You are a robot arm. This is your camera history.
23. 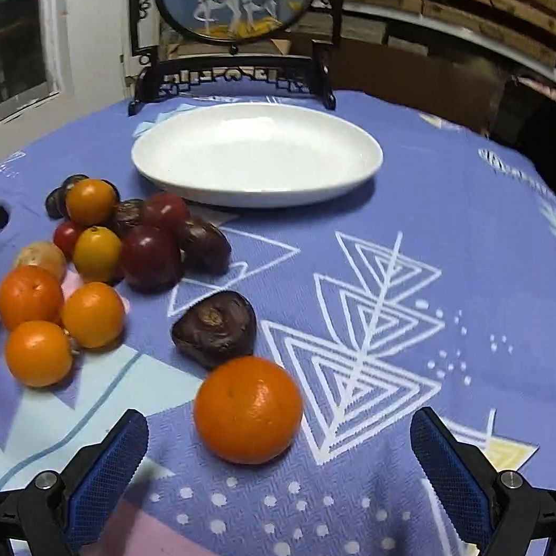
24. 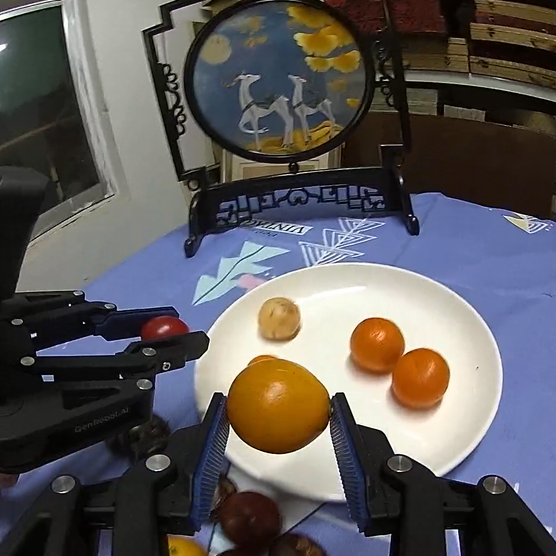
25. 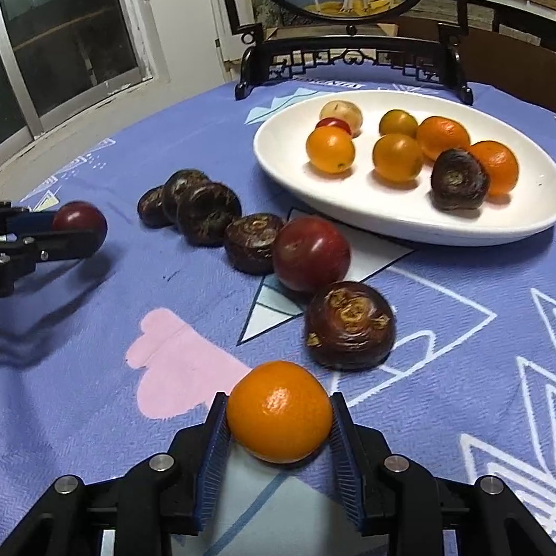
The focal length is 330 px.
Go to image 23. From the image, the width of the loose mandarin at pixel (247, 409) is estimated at 0.041 m.
